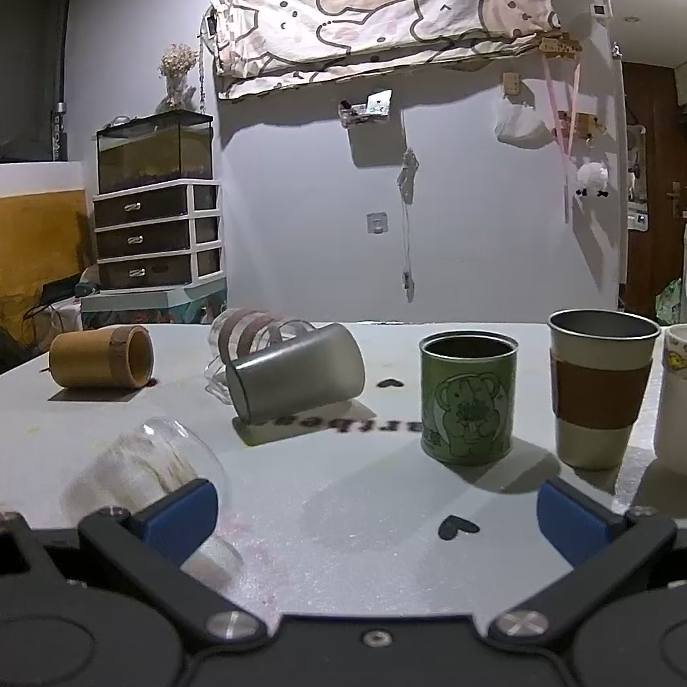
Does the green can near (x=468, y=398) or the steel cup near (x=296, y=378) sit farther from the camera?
steel cup
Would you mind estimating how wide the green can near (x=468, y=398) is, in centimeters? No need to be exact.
7
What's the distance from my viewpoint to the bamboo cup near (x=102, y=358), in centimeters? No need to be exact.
49
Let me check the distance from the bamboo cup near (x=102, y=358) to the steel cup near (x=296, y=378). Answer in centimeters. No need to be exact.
25
